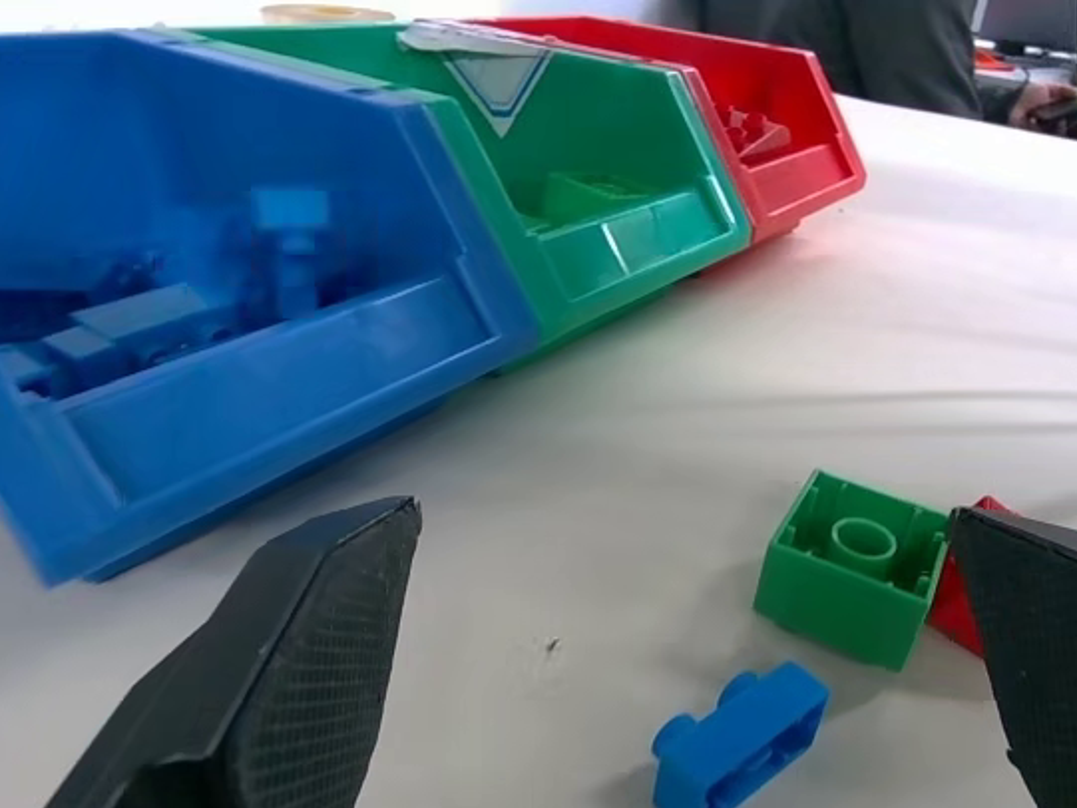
Q: To centre the small blue block at [719, 757] in a zoomed-in view, which direction should the view window pan, left or right?
A: right
Q: If the photo were rotated 180 degrees, which side would the squarish green block at [853, 568] end up on, right or left?
A: left
Q: If the photo were flipped upside down, which of the squarish green block at [853, 568] or the small blue block at [719, 757] would end up nearer the bottom edge?
A: the squarish green block
